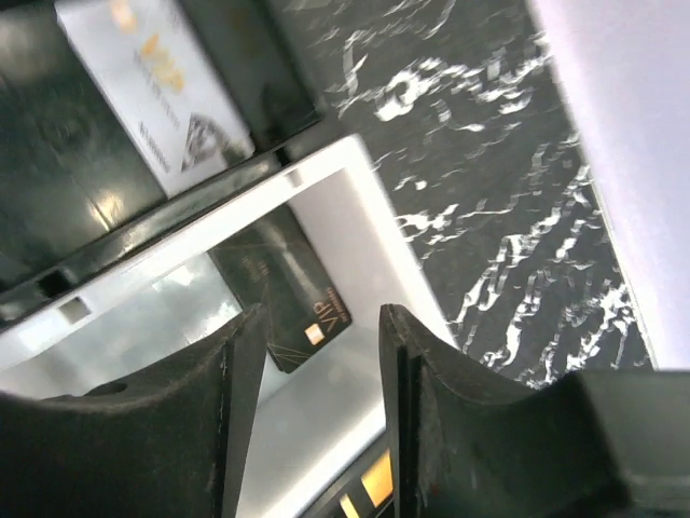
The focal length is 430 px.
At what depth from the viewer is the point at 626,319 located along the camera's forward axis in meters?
0.45

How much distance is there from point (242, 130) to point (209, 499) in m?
0.19

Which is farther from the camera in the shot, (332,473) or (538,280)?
(538,280)

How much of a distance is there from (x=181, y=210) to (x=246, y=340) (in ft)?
0.19

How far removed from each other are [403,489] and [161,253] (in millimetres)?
104

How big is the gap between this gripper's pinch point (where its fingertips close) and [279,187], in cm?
5.1

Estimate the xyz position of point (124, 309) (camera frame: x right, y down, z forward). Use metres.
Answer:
(-0.108, 0.022, 0.206)

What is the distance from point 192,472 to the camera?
7.3cm

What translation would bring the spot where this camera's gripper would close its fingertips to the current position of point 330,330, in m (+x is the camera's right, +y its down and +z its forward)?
(-0.001, 0.025, 0.112)

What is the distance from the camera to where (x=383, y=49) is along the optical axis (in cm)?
28.2

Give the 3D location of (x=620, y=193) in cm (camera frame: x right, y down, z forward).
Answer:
(27.5, -6.9, 42.0)

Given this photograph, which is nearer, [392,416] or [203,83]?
[392,416]

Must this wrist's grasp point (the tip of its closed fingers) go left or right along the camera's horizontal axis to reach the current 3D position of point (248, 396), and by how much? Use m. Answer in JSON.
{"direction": "left", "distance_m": 0.019}

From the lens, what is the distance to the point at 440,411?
0.230 ft

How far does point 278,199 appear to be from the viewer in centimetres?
16.2

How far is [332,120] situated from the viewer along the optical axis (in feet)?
0.57

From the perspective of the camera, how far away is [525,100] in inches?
14.06

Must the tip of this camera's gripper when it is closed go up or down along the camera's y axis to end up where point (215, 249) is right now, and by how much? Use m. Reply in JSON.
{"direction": "up", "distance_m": 0.024}

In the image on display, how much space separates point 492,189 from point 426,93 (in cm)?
9.3

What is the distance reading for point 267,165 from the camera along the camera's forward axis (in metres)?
0.16

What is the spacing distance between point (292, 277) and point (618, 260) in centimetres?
36.7

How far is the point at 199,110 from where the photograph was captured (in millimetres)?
219

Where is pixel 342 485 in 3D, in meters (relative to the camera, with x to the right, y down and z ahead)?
(-0.001, 0.095, 0.182)

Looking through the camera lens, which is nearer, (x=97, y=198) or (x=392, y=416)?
(x=392, y=416)

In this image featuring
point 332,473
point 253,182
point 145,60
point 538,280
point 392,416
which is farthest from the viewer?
point 538,280

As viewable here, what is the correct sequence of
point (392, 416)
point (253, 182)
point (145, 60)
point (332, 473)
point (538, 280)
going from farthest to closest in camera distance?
1. point (538, 280)
2. point (145, 60)
3. point (332, 473)
4. point (253, 182)
5. point (392, 416)
